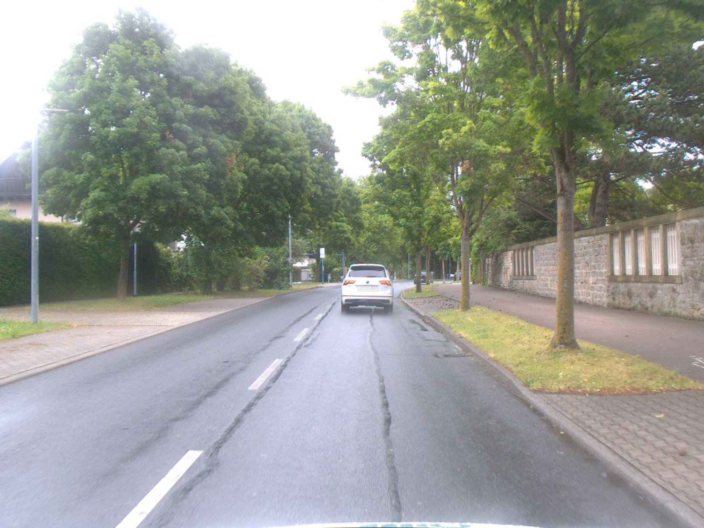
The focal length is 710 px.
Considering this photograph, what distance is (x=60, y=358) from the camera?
1177 centimetres

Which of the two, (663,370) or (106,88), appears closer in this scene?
(663,370)

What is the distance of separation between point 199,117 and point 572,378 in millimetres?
19465

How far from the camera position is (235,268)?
3581cm

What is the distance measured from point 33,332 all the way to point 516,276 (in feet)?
79.3

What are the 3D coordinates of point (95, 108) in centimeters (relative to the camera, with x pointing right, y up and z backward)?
(-835, 481, -2343)

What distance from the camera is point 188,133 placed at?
24673 mm

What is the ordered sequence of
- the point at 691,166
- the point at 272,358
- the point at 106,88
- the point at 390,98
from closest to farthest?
1. the point at 272,358
2. the point at 390,98
3. the point at 106,88
4. the point at 691,166

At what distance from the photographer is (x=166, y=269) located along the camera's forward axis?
42559 mm

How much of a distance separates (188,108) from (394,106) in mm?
8005

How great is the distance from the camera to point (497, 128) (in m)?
18.0

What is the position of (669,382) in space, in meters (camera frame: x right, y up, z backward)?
(3.83, -1.36, -8.47)

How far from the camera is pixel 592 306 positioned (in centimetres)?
2277

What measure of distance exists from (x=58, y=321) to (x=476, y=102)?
12862 millimetres

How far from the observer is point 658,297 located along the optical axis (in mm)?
17803

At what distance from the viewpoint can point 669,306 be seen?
678 inches

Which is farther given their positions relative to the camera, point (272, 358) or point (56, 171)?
point (56, 171)

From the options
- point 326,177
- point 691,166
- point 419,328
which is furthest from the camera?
point 326,177

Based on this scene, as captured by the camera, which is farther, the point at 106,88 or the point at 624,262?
the point at 106,88

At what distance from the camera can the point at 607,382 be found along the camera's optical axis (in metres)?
8.64

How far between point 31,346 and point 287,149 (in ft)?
77.4

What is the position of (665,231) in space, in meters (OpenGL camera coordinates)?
(7.87, 0.77, -17.57)

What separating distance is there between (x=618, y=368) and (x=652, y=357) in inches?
59.4
